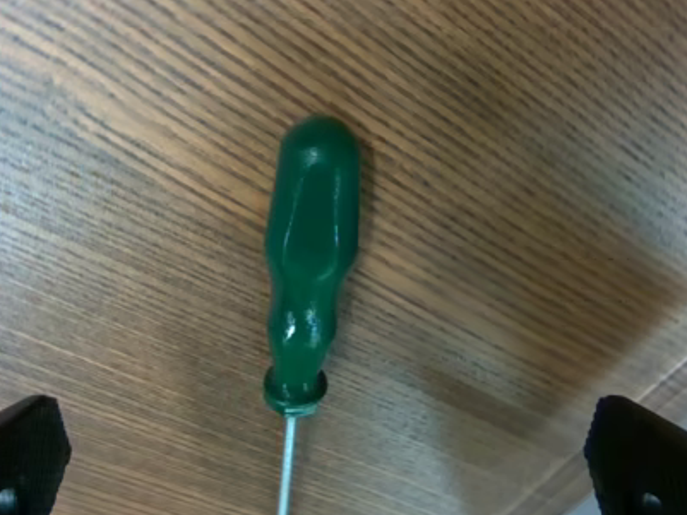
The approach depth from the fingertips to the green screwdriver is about 2.9 cm.
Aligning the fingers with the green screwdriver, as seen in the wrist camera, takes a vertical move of 3.2 cm up.
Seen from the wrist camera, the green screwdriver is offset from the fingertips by 0.2 cm to the left.
